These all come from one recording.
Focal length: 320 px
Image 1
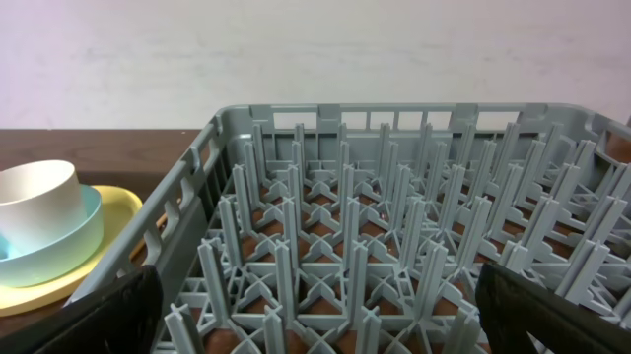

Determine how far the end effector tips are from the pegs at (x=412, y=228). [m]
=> It measures 0.209 m.
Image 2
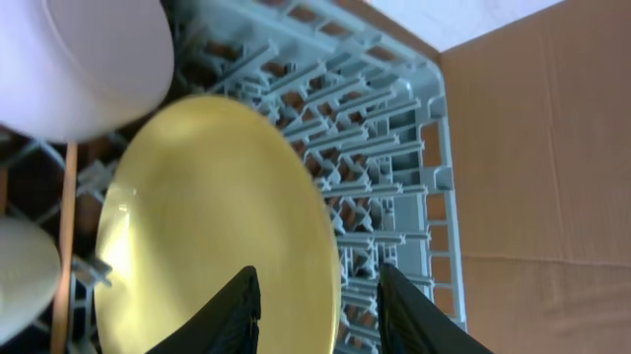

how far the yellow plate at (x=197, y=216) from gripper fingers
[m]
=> The fingertips are 0.115 m from the yellow plate at (x=197, y=216).
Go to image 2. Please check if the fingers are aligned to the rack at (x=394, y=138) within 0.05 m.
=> Nope
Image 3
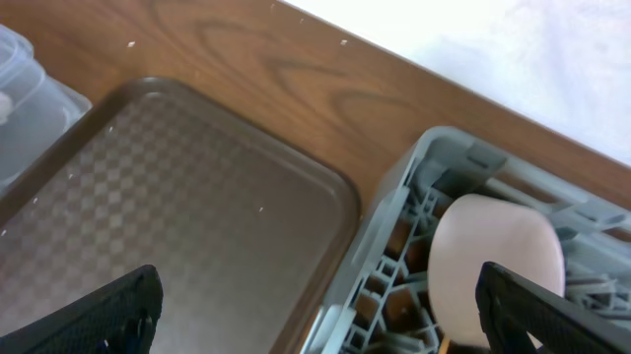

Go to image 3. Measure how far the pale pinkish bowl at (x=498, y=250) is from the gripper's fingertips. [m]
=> The fingertips are 0.174 m from the pale pinkish bowl at (x=498, y=250).
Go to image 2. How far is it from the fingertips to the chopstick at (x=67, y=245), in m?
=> roughly 0.190 m
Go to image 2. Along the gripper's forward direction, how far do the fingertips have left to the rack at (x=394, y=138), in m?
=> About 0.304 m along the axis.
